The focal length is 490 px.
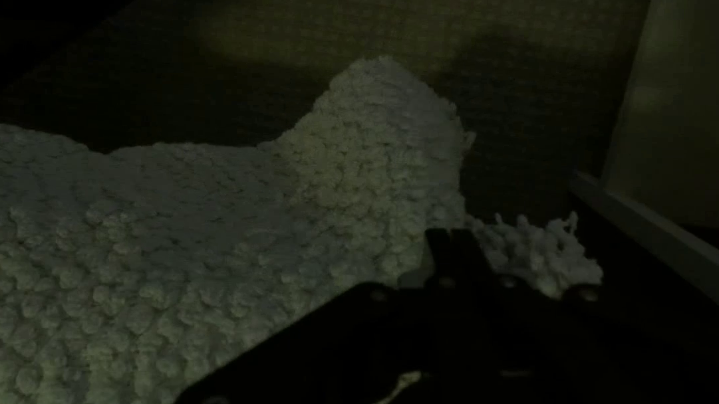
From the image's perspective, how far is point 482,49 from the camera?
676 mm

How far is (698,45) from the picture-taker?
555 millimetres

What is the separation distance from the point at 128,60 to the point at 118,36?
0.115 feet

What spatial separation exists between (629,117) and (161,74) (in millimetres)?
630

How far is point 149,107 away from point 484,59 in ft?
1.614

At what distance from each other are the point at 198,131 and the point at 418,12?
362 mm

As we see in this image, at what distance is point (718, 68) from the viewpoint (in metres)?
0.557

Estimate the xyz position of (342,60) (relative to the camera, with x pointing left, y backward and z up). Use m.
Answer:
(0.025, -0.691, 0.200)

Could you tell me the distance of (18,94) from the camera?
2.397 feet

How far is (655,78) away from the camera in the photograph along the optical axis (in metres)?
0.579

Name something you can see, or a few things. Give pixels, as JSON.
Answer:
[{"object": "white cloth", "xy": [147, 279]}, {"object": "fringe", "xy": [537, 256]}]

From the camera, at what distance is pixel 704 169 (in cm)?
59.4

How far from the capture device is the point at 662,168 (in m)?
0.602

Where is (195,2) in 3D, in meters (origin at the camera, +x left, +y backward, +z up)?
(0.228, -0.681, 0.277)

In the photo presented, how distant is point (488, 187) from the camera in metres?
0.736
